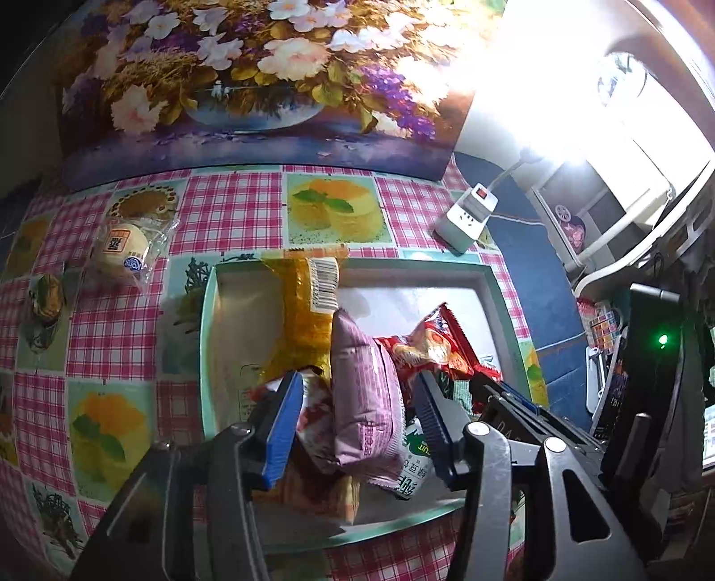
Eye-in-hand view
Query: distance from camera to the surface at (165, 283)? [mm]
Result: I'd estimate 219 mm.
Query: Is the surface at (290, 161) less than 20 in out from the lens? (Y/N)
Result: Y
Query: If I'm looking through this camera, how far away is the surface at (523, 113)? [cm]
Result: Approximately 36.7 cm.
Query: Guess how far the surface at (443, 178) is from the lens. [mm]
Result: I'd estimate 395 mm.
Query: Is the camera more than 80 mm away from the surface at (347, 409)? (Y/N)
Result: Y
